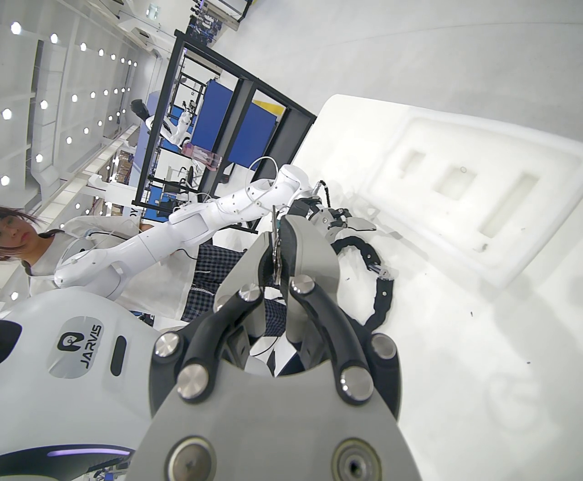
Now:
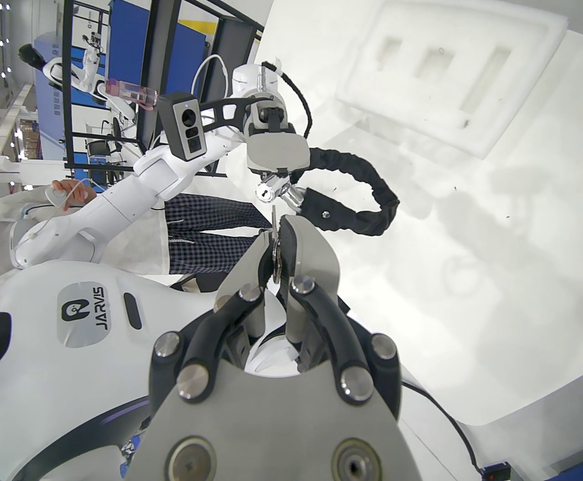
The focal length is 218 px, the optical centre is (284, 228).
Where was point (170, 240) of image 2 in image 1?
[192, 288]
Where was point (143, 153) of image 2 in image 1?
[198, 202]
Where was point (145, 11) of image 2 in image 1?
[230, 91]
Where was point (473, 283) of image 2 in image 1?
[480, 433]
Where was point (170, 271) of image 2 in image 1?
[183, 318]
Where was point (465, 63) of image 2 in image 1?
[487, 186]
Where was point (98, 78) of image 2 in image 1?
[186, 135]
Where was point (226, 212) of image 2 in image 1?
hidden
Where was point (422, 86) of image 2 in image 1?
[441, 201]
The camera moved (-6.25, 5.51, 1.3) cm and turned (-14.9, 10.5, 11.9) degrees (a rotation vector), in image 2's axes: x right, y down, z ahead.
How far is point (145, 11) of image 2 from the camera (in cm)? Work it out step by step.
Same point in image 1: (230, 91)
Lens distortion: too large to triangulate
Depth ≈ 129.3 cm
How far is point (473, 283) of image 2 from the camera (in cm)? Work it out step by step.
Same point in image 1: (480, 433)
Lens distortion: too large to triangulate
Depth ≈ 35.6 cm
